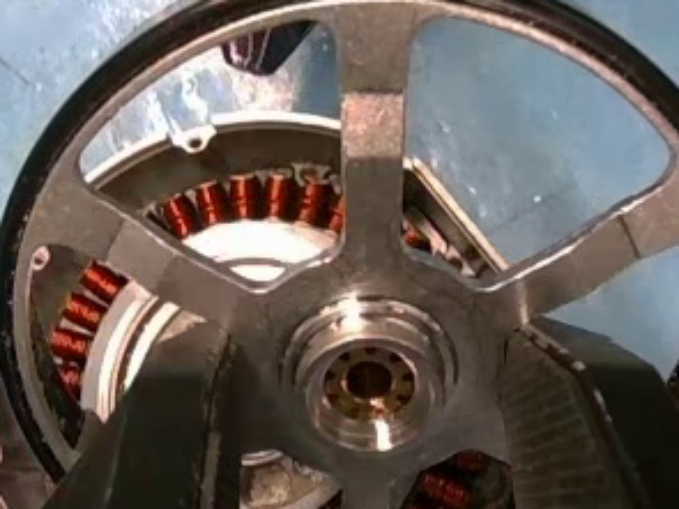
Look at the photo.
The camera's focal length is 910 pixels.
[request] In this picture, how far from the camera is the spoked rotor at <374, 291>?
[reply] About 97 mm
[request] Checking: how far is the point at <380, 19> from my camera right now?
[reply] About 87 mm
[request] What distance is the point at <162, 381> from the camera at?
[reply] About 83 mm
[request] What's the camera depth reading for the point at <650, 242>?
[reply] About 102 mm
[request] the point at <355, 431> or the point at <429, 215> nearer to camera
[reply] The point at <355, 431>
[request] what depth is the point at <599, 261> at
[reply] About 101 mm
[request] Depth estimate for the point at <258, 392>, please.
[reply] About 101 mm
